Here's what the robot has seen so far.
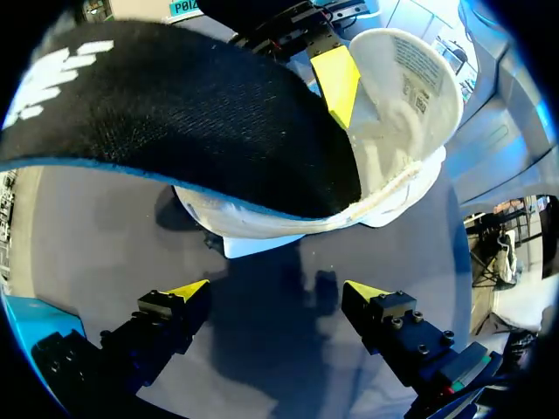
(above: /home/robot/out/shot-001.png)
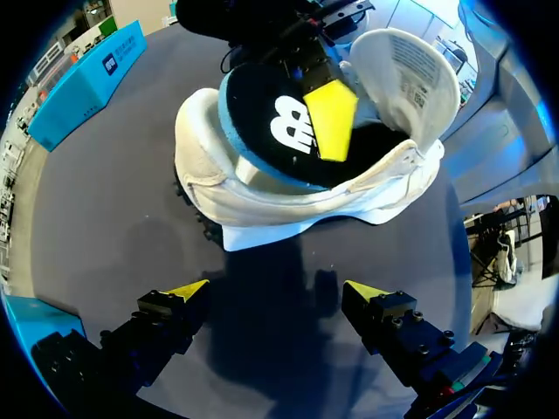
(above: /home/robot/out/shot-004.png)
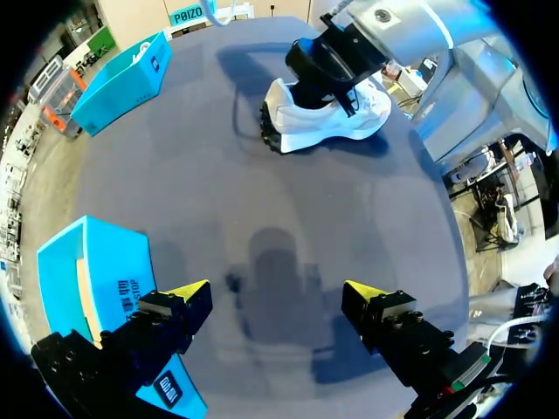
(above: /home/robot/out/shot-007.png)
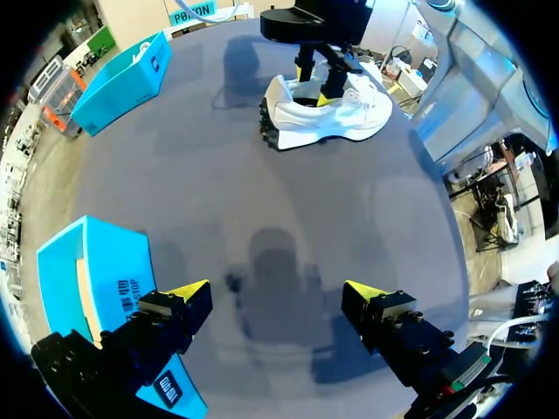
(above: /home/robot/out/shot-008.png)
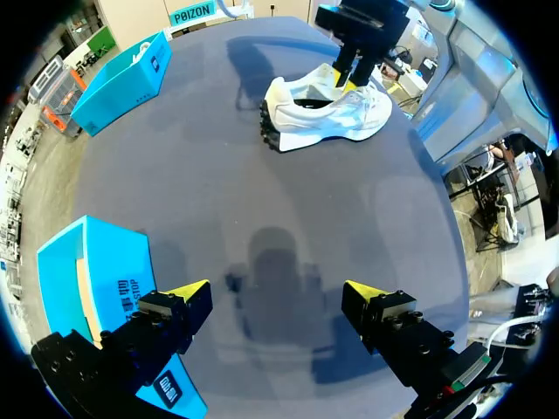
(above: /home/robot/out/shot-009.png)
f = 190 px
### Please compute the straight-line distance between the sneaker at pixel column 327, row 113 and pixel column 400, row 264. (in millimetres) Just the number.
277

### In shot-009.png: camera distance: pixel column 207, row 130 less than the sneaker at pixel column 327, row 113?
no

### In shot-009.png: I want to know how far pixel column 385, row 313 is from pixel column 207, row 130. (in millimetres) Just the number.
385

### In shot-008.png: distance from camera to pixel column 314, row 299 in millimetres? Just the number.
249

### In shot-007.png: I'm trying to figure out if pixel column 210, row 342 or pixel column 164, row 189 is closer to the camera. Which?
pixel column 210, row 342

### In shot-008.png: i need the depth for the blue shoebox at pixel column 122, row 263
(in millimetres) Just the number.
183

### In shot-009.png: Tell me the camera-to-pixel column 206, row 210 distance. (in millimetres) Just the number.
281

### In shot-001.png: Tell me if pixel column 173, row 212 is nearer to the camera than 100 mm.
no

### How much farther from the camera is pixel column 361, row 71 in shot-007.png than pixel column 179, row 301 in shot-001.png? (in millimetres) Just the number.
82

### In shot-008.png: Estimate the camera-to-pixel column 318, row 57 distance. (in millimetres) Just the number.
415

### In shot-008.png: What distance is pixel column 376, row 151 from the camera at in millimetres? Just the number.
319

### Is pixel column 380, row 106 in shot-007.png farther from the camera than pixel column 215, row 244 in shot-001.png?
yes

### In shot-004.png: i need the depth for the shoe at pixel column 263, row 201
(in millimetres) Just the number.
87

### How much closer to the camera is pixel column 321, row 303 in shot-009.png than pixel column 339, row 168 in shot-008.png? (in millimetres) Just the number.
57

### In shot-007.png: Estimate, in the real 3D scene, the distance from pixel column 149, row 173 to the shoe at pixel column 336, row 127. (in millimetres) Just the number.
364

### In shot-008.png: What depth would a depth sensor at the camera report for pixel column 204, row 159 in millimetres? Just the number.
306

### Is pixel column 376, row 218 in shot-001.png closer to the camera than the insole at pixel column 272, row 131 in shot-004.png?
no

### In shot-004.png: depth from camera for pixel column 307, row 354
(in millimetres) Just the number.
141

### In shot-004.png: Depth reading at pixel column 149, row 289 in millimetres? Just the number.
145

